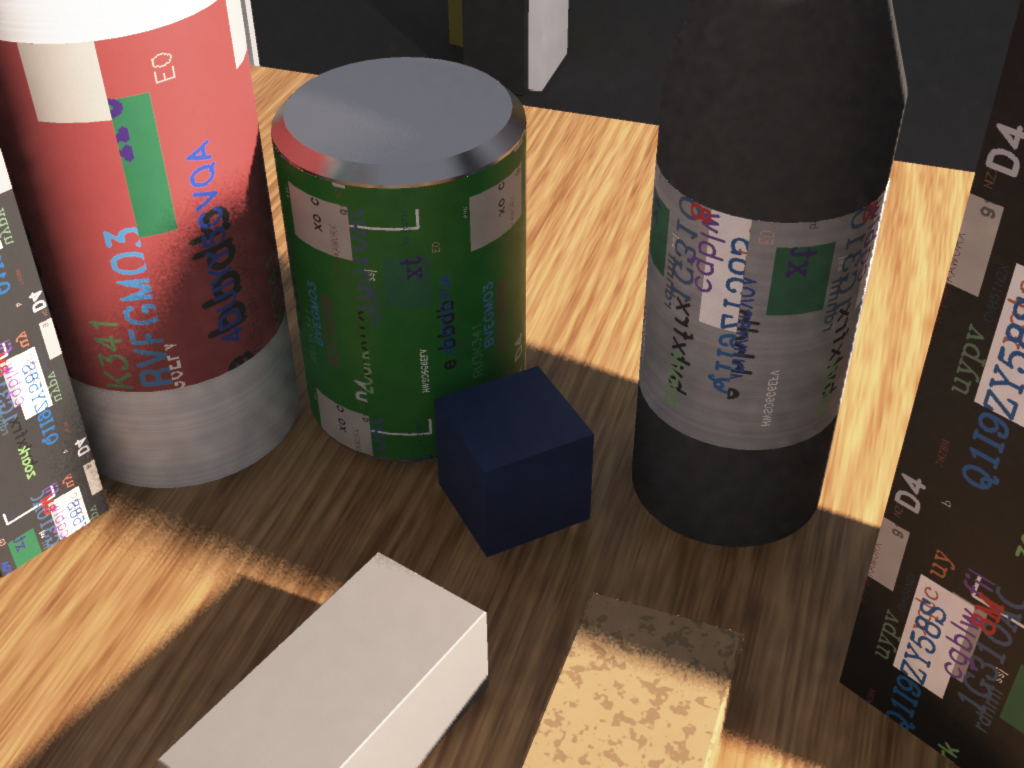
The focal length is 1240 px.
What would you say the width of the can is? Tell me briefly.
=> Approximately 7.1 centimeters.
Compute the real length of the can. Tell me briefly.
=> I make the can about 12.6 centimeters.
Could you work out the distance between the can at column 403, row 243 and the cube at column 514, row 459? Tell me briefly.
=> They're about 6.8 centimeters apart.
